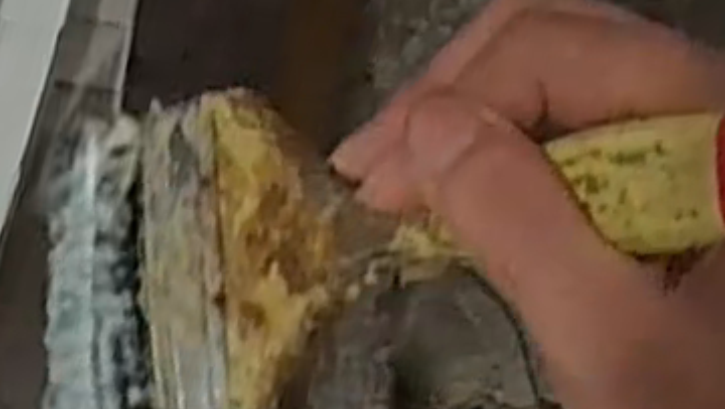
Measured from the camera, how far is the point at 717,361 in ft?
0.764

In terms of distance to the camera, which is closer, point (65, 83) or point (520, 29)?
point (520, 29)

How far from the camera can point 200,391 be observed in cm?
28.9

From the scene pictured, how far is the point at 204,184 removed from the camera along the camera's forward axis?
0.292 m

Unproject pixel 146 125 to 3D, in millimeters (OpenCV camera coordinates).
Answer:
(-51, -18, 306)

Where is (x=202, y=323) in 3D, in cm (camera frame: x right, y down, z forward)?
(-3.6, 2.6, 29.0)

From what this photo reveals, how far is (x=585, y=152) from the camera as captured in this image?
0.231 metres

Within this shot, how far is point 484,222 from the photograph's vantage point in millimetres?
224

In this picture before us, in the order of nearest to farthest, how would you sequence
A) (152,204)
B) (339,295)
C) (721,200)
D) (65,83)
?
(721,200) < (339,295) < (152,204) < (65,83)

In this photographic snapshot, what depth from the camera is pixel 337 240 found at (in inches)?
10.49

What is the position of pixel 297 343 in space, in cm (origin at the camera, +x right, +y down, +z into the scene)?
(-1.4, 2.9, 27.5)

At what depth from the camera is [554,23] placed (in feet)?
0.757

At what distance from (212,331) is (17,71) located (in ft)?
0.240

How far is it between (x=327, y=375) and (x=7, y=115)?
0.834 metres

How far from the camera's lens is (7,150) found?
29.3 centimetres

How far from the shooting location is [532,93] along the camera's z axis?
23.2 cm

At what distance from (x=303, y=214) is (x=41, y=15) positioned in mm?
78

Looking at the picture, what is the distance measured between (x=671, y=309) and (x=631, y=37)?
0.049m

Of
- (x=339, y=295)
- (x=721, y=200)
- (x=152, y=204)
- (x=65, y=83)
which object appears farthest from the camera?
(x=65, y=83)

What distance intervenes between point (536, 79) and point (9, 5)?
0.428 feet

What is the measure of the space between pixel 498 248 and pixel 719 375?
0.049m

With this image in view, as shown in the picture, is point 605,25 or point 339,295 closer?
point 605,25

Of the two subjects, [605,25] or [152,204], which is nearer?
[605,25]
